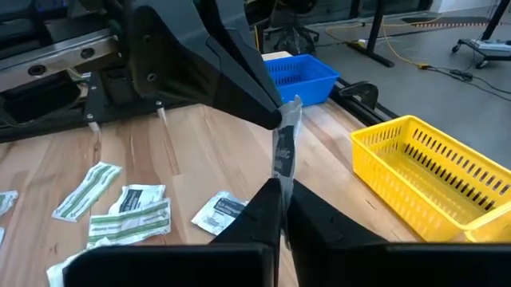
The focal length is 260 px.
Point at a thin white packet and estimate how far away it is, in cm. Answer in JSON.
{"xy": [139, 194], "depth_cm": 31.4}
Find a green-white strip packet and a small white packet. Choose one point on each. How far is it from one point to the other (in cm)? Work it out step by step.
Green-white strip packet: at (104, 172), depth ≈ 34.4 cm
Small white packet: at (222, 208), depth ≈ 30.1 cm
Difference across the image ≈ 16.9 cm
Depth difference = 34.4 - 30.1 = 4.3 cm
Total distance = √(difference across the image² + depth difference²) = √(16.9² + 4.3²) = 17.4 cm
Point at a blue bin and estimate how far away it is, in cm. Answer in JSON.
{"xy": [291, 72], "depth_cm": 54.7}
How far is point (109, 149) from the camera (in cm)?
38.4
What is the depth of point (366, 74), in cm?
262.4
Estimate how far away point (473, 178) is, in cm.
29.4
